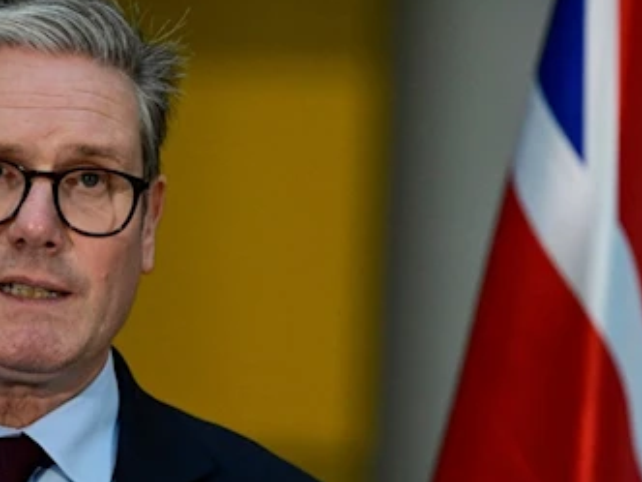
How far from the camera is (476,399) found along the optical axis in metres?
5.45

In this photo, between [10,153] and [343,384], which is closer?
[10,153]

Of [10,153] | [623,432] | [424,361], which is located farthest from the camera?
[424,361]

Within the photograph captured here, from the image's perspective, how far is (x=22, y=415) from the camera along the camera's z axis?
440 centimetres

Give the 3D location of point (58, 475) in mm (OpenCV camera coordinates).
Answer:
(-259, 231, 4408)

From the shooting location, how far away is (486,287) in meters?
5.54

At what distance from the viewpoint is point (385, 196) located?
8.05 meters

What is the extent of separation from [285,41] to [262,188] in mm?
275

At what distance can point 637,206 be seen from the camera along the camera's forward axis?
213 inches

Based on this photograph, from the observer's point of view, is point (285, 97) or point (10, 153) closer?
point (10, 153)

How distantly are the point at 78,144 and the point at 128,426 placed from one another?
1.33 feet

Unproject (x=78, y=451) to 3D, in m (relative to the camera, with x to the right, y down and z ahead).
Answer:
(-0.24, 0.21, 4.43)

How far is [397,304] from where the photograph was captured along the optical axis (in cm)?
798

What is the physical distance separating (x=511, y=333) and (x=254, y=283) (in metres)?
2.73

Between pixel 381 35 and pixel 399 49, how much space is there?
0.06 m

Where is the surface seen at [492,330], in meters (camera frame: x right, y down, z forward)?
(0.21, 0.11, 5.48)

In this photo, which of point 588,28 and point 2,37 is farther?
point 588,28

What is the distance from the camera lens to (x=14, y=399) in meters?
4.39

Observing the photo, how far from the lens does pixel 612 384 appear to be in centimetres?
536

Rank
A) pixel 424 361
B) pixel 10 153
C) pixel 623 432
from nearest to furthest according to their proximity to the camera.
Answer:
1. pixel 10 153
2. pixel 623 432
3. pixel 424 361

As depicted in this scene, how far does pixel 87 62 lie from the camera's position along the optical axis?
4368mm

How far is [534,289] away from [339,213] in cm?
264

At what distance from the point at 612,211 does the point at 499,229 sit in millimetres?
191
